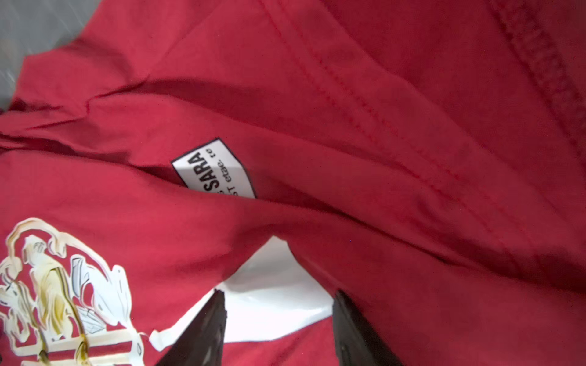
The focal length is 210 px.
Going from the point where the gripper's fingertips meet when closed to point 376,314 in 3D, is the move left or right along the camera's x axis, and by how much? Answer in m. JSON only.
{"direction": "right", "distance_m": 0.040}

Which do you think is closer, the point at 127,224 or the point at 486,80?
the point at 486,80

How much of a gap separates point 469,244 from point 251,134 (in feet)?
0.31

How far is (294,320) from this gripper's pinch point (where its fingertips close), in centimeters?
1.3

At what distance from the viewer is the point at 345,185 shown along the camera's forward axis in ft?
0.28

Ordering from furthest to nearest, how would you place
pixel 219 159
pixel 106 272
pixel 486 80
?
pixel 106 272 > pixel 219 159 > pixel 486 80

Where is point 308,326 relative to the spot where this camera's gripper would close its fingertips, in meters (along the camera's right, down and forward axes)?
(0.014, 0.014, 0.003)

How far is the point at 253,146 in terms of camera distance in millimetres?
93

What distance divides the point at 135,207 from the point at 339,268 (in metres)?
0.11

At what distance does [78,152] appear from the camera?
12.2cm

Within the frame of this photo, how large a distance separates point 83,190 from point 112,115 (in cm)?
4.8

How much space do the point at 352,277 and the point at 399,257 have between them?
2.0 cm

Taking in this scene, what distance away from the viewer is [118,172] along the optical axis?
111 millimetres

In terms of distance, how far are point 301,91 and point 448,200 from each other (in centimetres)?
7.0

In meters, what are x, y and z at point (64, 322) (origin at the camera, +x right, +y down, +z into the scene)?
(-0.164, 0.099, 0.155)

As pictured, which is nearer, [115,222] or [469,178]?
[469,178]

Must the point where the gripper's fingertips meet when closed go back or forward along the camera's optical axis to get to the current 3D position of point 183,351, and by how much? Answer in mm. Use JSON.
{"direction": "back", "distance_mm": 34}

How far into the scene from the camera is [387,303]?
8.2cm

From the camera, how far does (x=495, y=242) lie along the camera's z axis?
7.4cm

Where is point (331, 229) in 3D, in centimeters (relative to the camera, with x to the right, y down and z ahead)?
(2.2, 1.9, 8.9)

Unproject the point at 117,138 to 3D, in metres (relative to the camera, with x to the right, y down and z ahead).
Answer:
(-0.089, -0.023, 0.112)

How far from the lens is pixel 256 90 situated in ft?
0.30

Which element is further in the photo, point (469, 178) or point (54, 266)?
point (54, 266)

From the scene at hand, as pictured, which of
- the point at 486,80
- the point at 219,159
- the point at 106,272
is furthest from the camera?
the point at 106,272

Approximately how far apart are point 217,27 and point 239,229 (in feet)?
0.28

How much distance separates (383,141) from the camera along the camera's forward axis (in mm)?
80

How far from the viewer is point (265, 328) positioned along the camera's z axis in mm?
100
